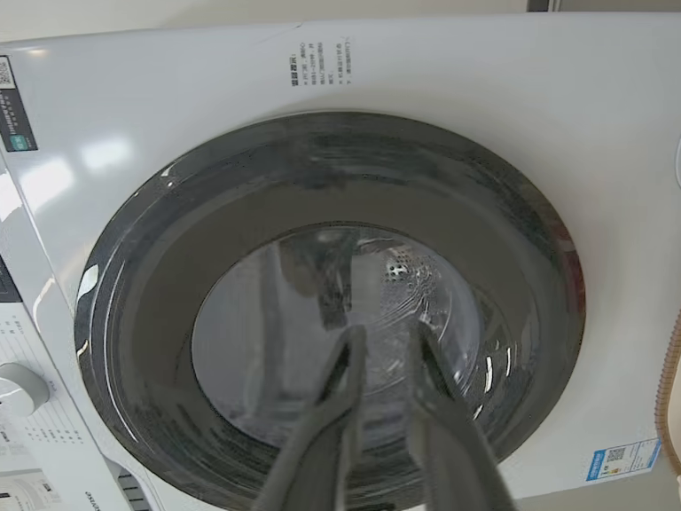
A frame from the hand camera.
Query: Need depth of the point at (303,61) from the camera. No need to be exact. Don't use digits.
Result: thirty-four centimetres
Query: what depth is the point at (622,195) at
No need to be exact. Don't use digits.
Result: forty-two centimetres
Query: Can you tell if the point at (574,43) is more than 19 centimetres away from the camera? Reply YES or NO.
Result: YES
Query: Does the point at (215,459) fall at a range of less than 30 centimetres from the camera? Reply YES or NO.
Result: NO
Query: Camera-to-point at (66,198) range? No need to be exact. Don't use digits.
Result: thirty-eight centimetres
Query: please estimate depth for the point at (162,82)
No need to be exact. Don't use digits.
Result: thirty-five centimetres
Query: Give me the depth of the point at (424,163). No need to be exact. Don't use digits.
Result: thirty-five centimetres
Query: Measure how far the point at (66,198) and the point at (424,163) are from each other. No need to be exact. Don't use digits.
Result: twenty-nine centimetres
